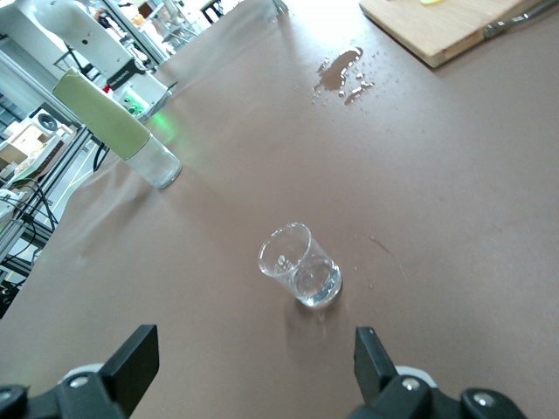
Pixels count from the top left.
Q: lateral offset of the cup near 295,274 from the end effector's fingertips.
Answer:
2.2 cm to the right
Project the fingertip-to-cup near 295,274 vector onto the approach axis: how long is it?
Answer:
about 8.9 cm
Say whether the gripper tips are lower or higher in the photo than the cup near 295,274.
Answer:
lower
